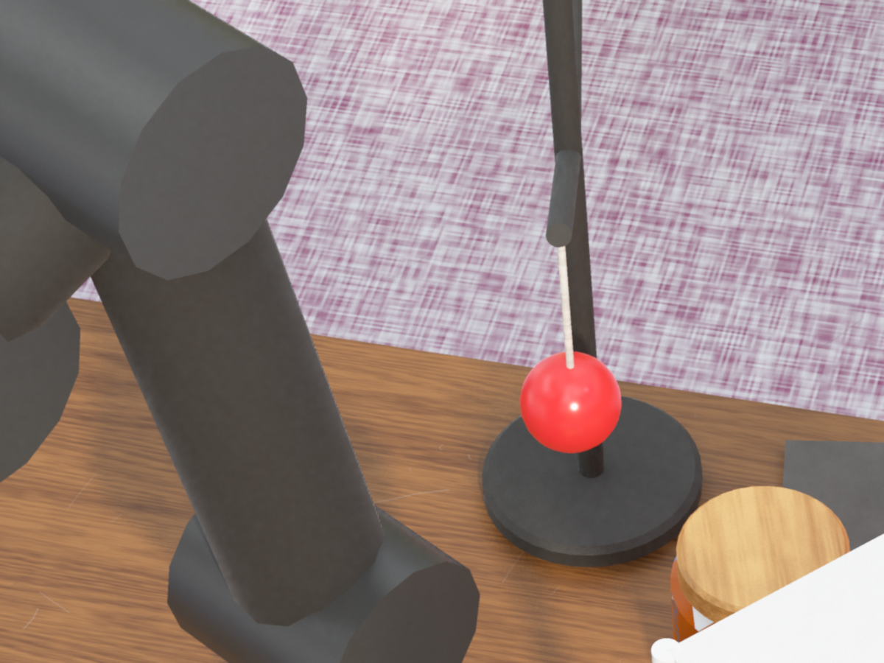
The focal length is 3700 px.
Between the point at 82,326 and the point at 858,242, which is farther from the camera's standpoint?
the point at 858,242

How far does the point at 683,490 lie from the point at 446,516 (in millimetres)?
111

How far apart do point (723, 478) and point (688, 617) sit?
221 mm

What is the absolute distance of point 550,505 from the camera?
5.563 feet

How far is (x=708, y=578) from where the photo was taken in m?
1.49

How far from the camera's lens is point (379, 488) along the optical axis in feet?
5.68

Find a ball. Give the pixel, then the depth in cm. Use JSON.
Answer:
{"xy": [570, 403], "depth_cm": 153.9}

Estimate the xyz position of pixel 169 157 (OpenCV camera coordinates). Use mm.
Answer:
(-87, -55, 1173)

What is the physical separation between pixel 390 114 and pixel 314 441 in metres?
1.69

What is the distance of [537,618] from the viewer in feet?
5.47

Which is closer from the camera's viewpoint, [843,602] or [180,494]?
[843,602]

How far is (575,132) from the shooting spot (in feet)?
5.11

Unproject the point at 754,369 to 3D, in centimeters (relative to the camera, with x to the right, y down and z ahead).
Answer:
(23.5, 2.8, 277.5)

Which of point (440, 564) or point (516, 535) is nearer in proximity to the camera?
point (440, 564)

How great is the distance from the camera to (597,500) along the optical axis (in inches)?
66.75

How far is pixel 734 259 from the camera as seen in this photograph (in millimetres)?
2860

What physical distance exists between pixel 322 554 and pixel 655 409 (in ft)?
1.28

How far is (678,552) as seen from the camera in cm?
150.6
